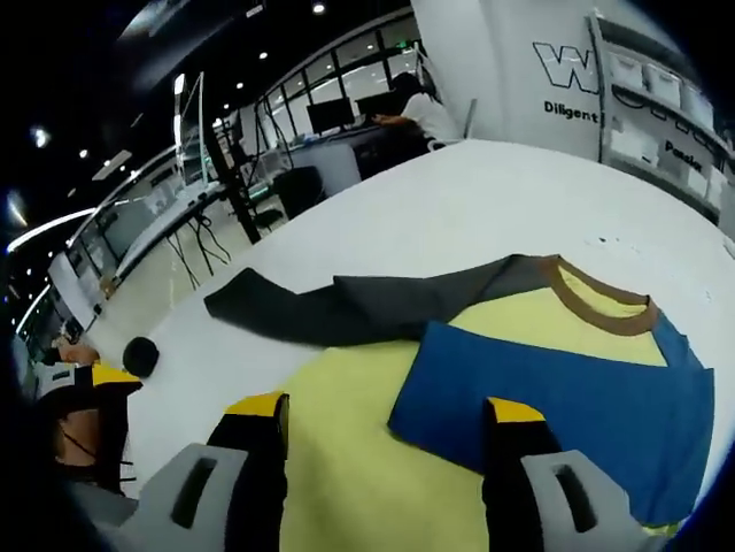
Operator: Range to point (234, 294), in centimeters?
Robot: About 27.6 cm
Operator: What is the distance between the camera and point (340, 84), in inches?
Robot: About 115.6 in
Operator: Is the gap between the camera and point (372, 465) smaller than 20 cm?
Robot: Yep
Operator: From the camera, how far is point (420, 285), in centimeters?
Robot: About 19.3 cm
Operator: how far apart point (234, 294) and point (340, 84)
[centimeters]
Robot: About 433.5 cm
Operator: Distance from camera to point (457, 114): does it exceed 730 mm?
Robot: Yep
